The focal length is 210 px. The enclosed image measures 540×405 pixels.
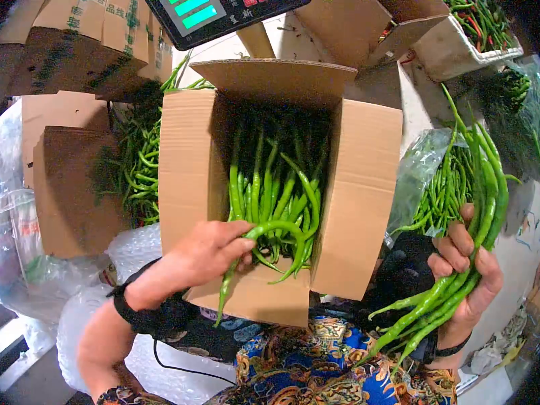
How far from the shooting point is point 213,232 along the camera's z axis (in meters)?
0.226

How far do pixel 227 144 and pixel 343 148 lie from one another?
0.630 feet

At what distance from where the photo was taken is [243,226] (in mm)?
262

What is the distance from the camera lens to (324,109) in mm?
337

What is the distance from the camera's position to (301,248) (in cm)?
32.5

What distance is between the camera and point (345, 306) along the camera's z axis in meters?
0.375

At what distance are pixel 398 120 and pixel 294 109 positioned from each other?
18.2 centimetres

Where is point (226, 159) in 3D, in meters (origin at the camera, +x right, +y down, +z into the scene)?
(-0.073, -0.073, 0.344)

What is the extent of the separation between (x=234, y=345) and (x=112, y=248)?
0.468 metres

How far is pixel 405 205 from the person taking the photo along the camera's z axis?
42.5 centimetres

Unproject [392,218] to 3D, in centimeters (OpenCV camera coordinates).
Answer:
(29.8, 3.7, 43.8)

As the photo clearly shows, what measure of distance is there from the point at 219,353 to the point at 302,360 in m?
0.172

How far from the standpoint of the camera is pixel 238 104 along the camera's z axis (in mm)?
344

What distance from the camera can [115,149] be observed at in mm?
491

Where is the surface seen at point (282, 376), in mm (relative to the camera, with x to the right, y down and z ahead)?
(22, 249, 220)

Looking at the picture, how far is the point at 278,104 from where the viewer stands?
1.124ft
